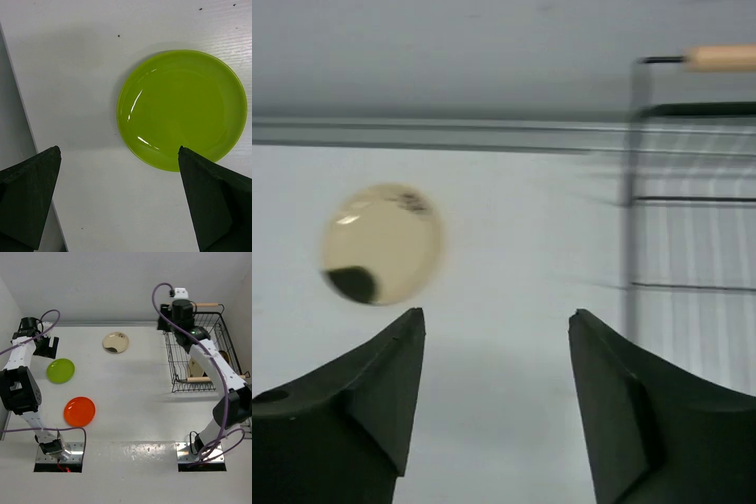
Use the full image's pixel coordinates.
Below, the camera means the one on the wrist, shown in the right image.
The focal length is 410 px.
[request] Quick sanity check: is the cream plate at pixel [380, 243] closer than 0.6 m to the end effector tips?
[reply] yes
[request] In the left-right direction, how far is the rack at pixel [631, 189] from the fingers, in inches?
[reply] Something like 6.0 in to the right.
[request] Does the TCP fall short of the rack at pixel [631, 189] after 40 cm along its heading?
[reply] no
